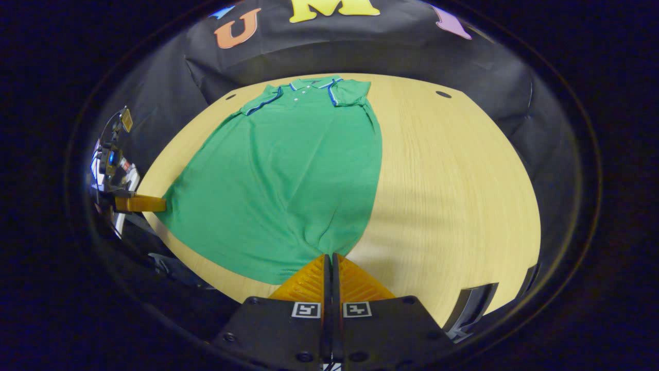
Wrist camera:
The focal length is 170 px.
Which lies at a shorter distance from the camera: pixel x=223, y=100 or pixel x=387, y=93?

pixel x=387, y=93

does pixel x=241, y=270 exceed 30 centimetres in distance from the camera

no

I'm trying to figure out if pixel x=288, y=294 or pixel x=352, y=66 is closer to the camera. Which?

pixel x=288, y=294

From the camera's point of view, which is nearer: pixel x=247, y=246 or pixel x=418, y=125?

pixel x=247, y=246

